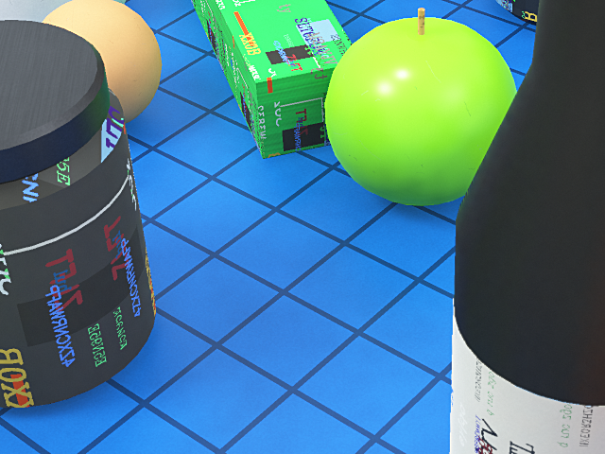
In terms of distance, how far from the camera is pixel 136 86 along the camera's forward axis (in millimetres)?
535

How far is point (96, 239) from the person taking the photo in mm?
401

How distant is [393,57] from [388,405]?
0.424 feet

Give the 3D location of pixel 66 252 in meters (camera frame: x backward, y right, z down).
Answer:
(-0.394, -0.072, 0.008)

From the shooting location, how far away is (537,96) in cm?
24.7

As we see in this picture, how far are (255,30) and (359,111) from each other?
0.094 meters

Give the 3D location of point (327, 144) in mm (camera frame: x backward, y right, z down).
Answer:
(-543, 11, -35)

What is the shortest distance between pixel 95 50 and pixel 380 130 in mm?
114

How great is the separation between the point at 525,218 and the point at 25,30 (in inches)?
8.71

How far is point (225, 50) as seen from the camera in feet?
1.881

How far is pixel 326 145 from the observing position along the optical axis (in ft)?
1.780

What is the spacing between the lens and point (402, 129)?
464 mm

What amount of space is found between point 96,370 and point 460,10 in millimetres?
291

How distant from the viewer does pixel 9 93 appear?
0.387 m

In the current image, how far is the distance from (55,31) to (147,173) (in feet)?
0.419

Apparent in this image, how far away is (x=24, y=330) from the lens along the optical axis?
0.405m

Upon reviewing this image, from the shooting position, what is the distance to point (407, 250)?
0.487 meters

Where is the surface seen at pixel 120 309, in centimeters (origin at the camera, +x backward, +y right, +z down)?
(-42.4, -6.0, 2.7)
